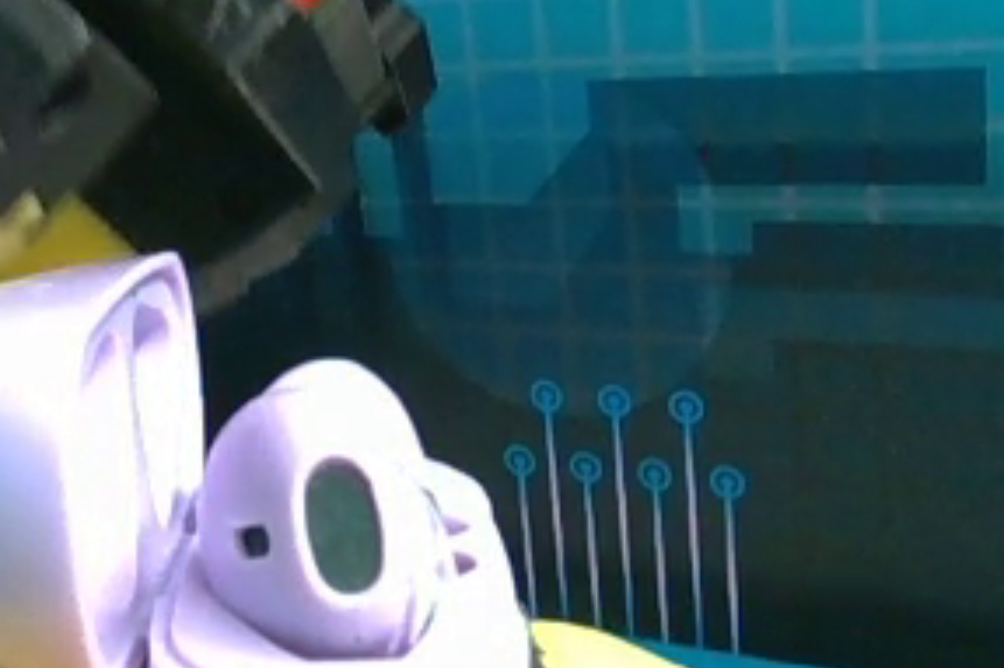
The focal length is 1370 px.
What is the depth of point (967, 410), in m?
0.607
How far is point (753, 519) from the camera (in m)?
0.672
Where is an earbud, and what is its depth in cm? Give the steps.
Pixel: (323, 547)
Opposite edges: (321, 365), (321, 659)
Apparent size = 659 - 365 = 294 px
Physical size ~ 1.6 cm
Distance from the camera = focal length * physical size / apparent size = 1370 * 1.6 / 294 = 7.5 cm
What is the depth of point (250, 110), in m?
0.123
